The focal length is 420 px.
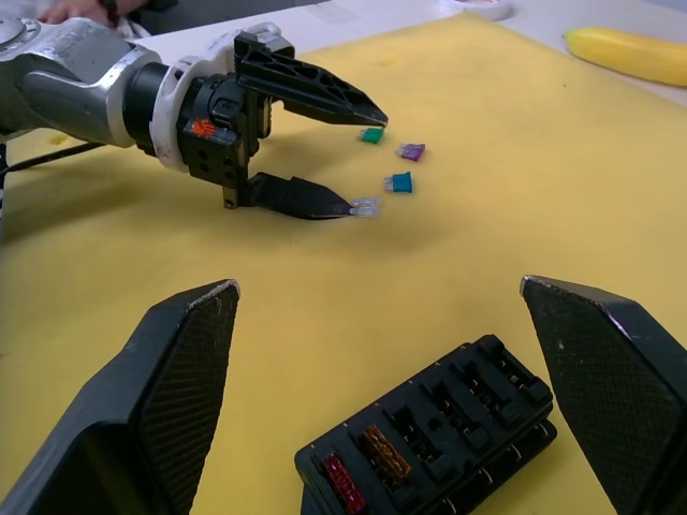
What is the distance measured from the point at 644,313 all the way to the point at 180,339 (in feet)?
0.26

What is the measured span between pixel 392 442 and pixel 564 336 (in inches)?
3.13

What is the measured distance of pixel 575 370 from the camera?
0.08m

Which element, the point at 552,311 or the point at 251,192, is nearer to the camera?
the point at 552,311

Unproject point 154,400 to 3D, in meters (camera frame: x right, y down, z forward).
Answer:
(-0.027, 0.021, 0.060)

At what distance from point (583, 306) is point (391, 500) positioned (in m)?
0.09

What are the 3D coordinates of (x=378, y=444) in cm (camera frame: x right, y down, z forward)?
(1.2, 6.3, 13.7)

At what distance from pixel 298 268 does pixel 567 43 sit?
1.582 feet

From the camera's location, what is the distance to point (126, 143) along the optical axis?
252 mm

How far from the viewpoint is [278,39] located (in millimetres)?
264

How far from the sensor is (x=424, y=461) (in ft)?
0.44

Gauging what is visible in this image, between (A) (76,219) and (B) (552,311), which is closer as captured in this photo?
(B) (552,311)

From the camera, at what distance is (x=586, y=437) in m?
0.08

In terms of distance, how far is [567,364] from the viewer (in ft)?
0.28

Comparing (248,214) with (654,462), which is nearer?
(654,462)

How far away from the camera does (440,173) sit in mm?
301

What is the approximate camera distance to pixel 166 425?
64 mm
